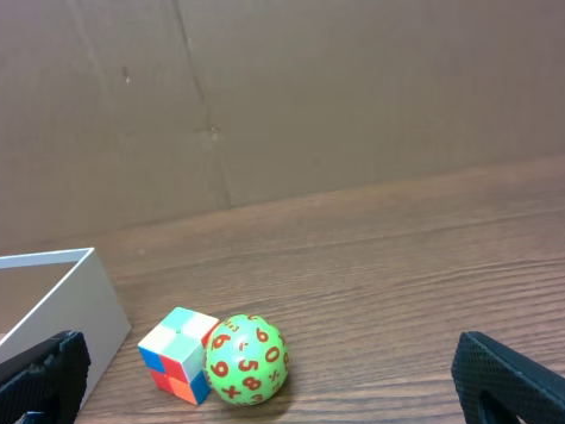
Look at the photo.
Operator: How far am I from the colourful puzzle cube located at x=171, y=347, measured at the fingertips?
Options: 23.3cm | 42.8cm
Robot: 23.3cm
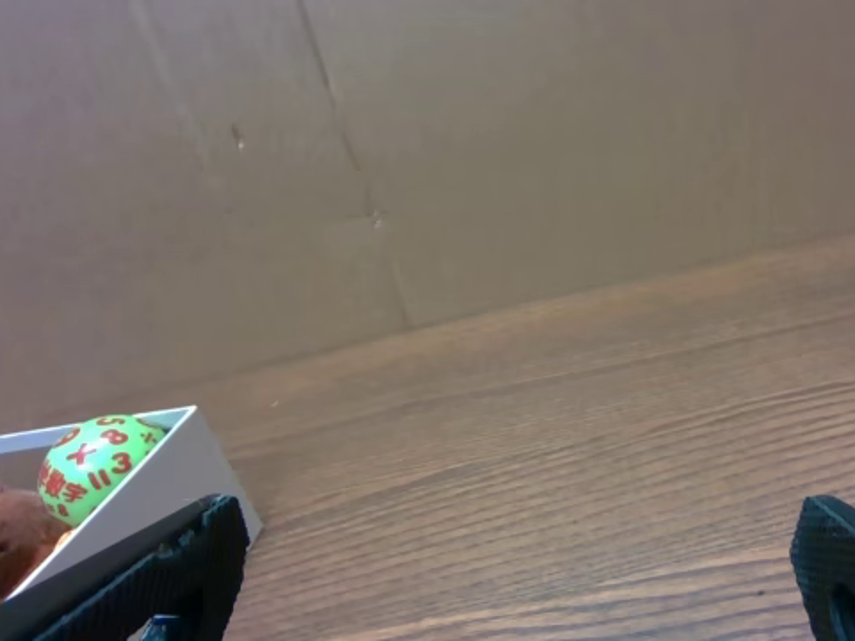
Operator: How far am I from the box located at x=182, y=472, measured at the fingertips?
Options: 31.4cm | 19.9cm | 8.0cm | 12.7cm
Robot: 31.4cm
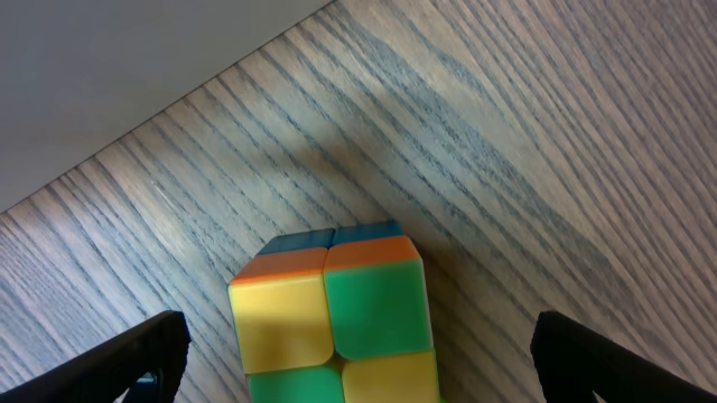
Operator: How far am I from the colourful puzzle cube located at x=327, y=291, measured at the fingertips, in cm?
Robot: 1.5cm.
